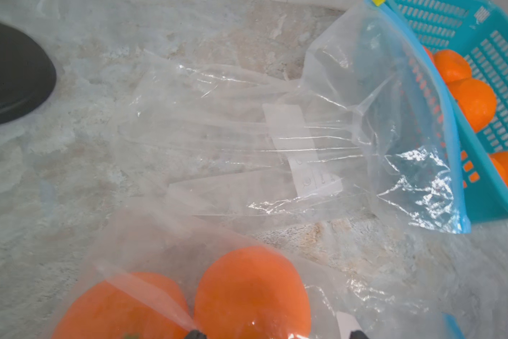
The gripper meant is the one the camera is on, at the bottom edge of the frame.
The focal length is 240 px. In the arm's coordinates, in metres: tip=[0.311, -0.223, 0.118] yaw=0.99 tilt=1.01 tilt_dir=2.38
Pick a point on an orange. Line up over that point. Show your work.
Orange: at (264, 335)
Spot straight below the gripper: (256, 336)
Error right in the picture ≈ 0.004 m
Error up in the picture ≈ 0.000 m
Picture right, in the arm's axes = (cos(yaw), sin(yaw)) = (cos(0.99), sin(0.99)) = (0.549, 0.836)
Picture up, in the arm's axes = (-sin(yaw), cos(yaw)) = (-0.836, 0.549)
Move = error right × picture right + error up × picture up = 0.004 × (0.549, 0.836) + 0.000 × (-0.836, 0.549) = (0.002, 0.003) m
New position = tip + move = (0.311, -0.223) + (0.002, 0.003) = (0.313, -0.220) m
Length of the move = √(0.002² + 0.003²) = 0.004 m
Lined up already (within 0.02 m)? 0.004 < 0.02, so yes
